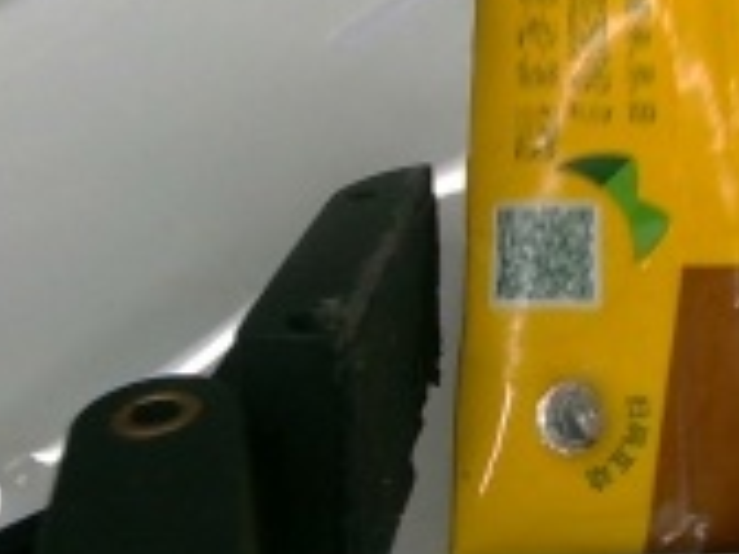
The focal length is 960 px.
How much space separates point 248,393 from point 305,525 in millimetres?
11

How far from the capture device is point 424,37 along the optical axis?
0.217m

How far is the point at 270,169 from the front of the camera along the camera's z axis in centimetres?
21.2

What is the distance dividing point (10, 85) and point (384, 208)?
6.19 inches

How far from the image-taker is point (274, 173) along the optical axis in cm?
21.2

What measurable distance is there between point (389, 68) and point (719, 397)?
136 millimetres

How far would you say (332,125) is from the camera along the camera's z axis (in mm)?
214

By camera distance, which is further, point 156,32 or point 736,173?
point 156,32

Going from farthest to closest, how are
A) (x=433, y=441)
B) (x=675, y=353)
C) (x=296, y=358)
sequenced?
(x=433, y=441)
(x=675, y=353)
(x=296, y=358)

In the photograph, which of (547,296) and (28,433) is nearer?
(547,296)

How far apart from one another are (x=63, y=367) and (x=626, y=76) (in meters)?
0.138

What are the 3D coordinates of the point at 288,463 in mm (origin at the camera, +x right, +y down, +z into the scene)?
(-6, 14, 78)

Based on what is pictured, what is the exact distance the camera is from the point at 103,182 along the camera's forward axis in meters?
0.216

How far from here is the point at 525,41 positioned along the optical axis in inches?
4.29

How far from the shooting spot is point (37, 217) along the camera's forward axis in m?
0.216

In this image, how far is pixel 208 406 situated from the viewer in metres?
0.074

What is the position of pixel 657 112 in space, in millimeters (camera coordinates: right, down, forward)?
(33, -19, 106)

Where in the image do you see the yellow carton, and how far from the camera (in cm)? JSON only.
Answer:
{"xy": [657, 248], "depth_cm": 10.3}
